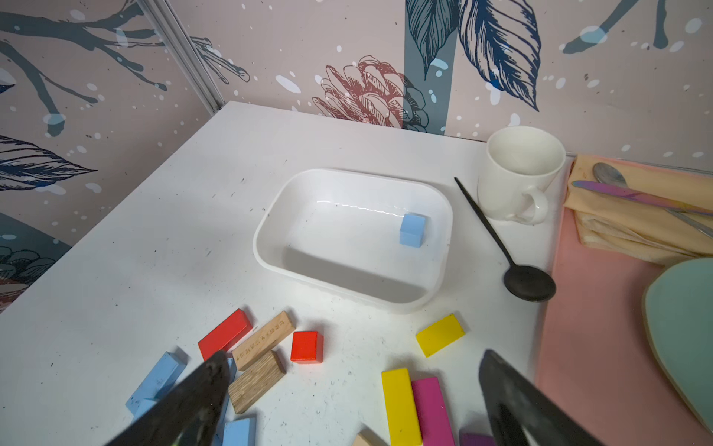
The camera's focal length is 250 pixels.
Question: If someone pokes the right side of the white cup from the camera's perspective, does it slide farther or closer with respect to the blue block at (414, 222)?
Answer: Closer.

Question: If a pointer moved straight across the picture from right to left, would it pass the blue block at (414, 222) before the sky-blue cube at (236, 429)?
Answer: Yes.

Question: In the picture, if the sky-blue cube at (236, 429) slid a little to the left, would the sideways gap between the sky-blue cube at (236, 429) and the white cup widen?
Answer: Yes.

Question: To drag a selection box from the center of the sky-blue cube at (236, 429) to the center of the white cup in top-origin pixel coordinates, would the y displacement be negative or positive?
Answer: Negative.

